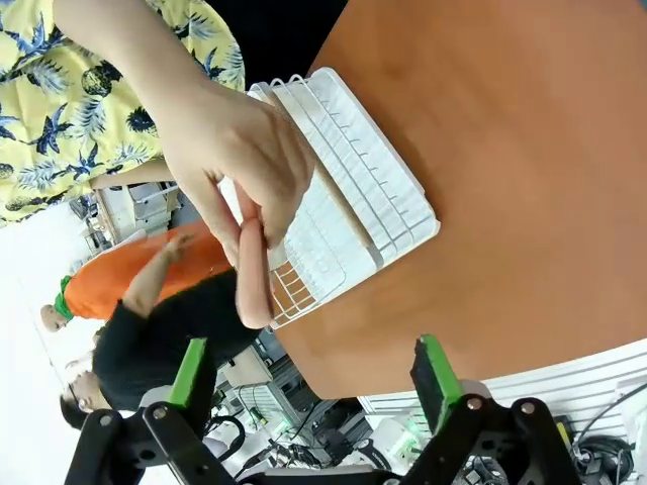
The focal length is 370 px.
Looking through the camera, point (244,359) is about 2.21 m away.
The estimated distance from point (15,326) to point (244,359) is 4.07 m.
The real-world distance between point (412,75) and point (533,390) is approximately 0.57 m.
The distance between the lens and point (394,143) is 0.52 m.
The depth of point (7,233) is 3.88 m.
From the lens, point (533,390) is about 0.57 m away.
The camera's distance to point (412,75) comes out to 0.45 m.
